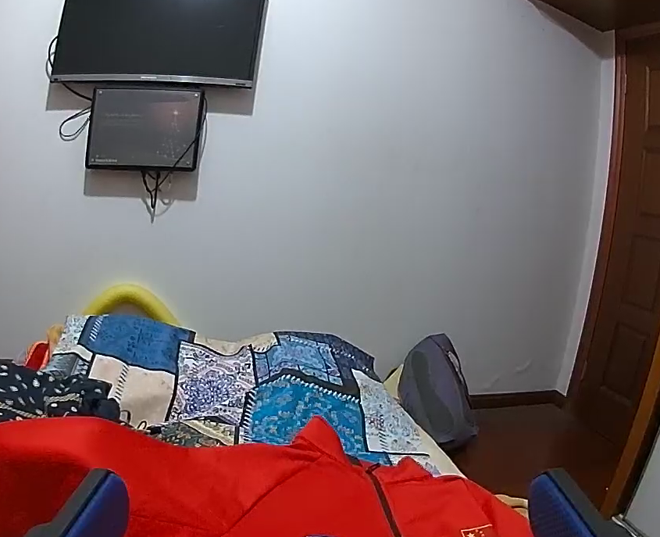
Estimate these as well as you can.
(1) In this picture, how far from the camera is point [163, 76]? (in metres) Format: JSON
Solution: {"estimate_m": 1.41}
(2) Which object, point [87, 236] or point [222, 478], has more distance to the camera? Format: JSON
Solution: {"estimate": "point [87, 236]"}
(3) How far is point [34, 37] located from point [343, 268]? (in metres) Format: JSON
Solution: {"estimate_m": 1.43}
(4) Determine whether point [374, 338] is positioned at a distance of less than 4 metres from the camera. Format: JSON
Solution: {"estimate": true}
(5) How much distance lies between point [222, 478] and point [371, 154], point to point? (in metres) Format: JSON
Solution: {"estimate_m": 1.44}
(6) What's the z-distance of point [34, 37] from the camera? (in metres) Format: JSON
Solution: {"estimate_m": 1.29}
